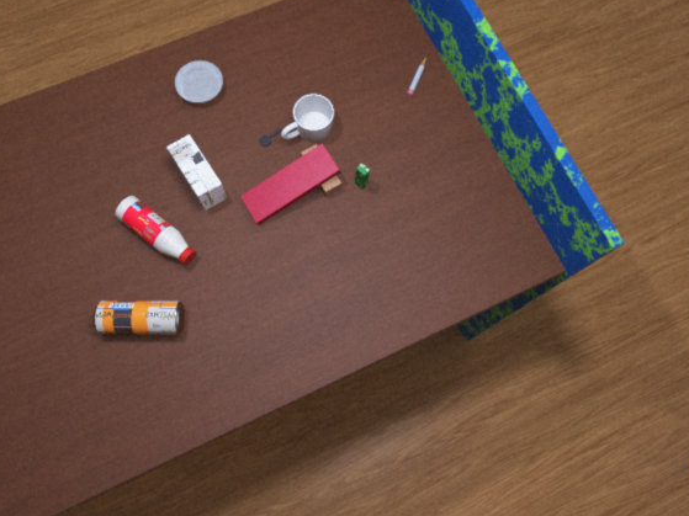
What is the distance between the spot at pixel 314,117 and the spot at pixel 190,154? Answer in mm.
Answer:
243 millimetres
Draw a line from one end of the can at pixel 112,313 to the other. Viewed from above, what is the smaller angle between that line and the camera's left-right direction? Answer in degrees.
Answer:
0 deg
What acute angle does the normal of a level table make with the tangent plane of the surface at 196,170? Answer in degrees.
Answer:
90 deg
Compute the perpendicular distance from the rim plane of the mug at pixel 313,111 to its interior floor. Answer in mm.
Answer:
54 millimetres
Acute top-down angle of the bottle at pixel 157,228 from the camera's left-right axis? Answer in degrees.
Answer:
38 deg
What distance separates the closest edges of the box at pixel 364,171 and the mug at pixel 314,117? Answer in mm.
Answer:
96 millimetres
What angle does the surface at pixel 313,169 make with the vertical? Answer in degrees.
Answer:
77 deg
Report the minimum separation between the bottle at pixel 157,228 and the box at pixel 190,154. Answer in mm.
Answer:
60 millimetres
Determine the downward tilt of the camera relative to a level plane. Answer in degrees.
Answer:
74 deg
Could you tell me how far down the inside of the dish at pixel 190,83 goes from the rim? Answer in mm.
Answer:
19 millimetres
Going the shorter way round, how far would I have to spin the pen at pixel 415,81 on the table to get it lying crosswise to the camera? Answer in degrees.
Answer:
67 deg
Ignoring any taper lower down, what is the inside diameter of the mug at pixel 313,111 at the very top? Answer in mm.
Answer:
67 millimetres
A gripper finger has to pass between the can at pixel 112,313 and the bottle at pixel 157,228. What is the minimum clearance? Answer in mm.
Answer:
63 millimetres
